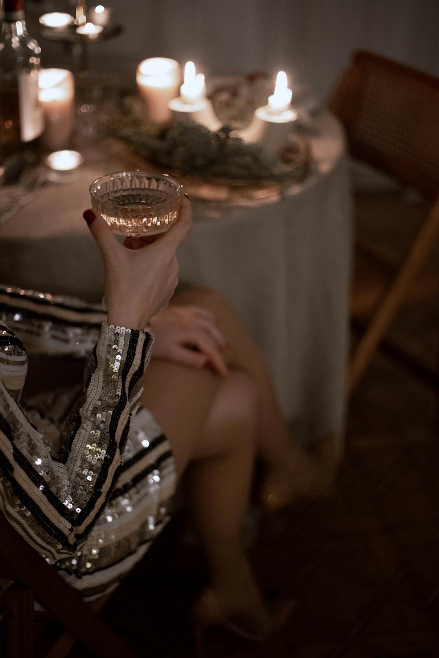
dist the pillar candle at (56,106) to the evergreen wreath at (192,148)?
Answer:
around 0.8 ft
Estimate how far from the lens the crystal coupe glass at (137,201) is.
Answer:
around 4.1 ft
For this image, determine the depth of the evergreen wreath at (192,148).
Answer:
around 5.0 ft
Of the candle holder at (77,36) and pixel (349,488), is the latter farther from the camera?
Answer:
yes
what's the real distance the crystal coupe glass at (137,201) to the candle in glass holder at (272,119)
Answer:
around 1.4 ft
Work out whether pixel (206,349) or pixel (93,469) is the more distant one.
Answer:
pixel (206,349)
